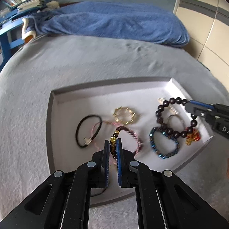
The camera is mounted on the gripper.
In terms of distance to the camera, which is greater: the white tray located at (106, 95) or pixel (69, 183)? the white tray located at (106, 95)
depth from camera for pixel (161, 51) 53.8 centimeters
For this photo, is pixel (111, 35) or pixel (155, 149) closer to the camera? pixel (155, 149)
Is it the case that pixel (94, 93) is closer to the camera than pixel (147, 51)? yes
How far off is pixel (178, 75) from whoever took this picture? 36.8 centimeters
